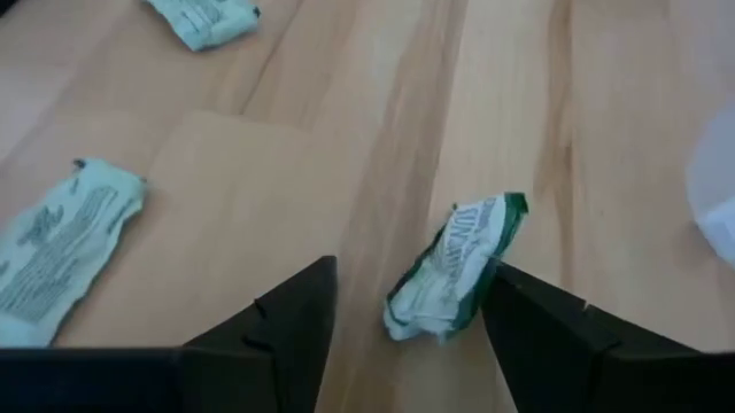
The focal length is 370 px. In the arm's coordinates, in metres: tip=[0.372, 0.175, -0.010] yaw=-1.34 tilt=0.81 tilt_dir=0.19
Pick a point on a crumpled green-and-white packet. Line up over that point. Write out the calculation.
Crumpled green-and-white packet: pixel (454, 270)
Where the gripper would land: (404, 271)
Offset right in the image ≈ 0.010 m
Offset up in the image ≈ -0.004 m
Image right, in the arm's axes = (cos(yaw), sin(yaw)) = (cos(-1.34), sin(-1.34)) = (0.229, -0.973)
Image up, in the arm's axes = (-sin(yaw), cos(yaw)) = (0.973, 0.229)
Move = offset right × image right + offset up × image up = 0.010 × (0.229, -0.973) + (-0.004) × (0.973, 0.229) = (-0.002, -0.011) m
Target = tip + move = (0.372, 0.175) + (-0.002, -0.011) = (0.370, 0.164) m
Distance to move = √((-0.002)² + (-0.011)²) = 0.011 m
Lined up already (within 0.02 m)? 0.011 < 0.02, so yes
